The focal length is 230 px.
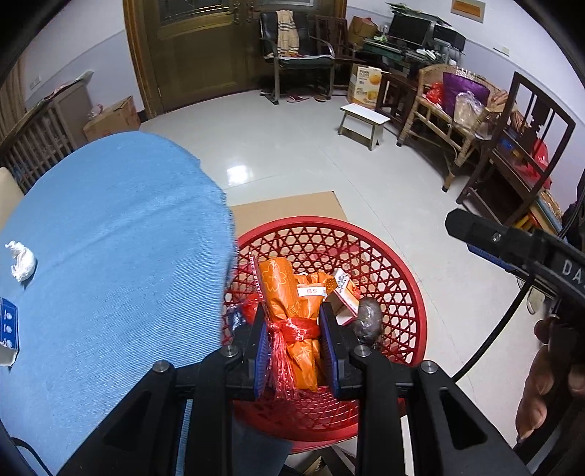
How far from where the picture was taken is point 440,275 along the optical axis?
0.84 m

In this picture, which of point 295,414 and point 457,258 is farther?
point 457,258

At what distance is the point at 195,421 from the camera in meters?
0.04

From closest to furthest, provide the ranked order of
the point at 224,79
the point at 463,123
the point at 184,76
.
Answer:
the point at 463,123, the point at 184,76, the point at 224,79

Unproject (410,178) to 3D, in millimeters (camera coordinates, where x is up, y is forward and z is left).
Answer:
(448, 1186, -728)

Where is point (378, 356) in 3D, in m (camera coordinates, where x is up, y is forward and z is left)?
(-0.040, 0.074, -0.033)

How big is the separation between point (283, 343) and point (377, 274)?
0.661ft

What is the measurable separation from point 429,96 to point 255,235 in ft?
5.17

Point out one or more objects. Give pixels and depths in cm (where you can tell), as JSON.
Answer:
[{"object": "small white stool", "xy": [364, 117], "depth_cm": 118.8}, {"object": "blue-and-white blister pack", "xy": [8, 326]}, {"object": "crumpled white tissue", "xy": [22, 260]}, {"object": "blue tablecloth", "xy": [117, 238], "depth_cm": 18.9}, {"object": "red lattice basket", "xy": [395, 267], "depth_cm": 23.8}]

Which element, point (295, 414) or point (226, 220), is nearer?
point (295, 414)

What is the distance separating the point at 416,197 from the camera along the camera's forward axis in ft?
3.59

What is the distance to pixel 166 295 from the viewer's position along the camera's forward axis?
0.16m

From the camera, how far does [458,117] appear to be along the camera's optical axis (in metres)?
0.82

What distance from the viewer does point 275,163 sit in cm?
121.2

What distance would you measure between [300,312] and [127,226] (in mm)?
214

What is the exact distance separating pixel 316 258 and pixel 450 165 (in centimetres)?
142.4

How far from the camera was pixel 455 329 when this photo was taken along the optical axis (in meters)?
0.71

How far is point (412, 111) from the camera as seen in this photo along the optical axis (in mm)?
1134
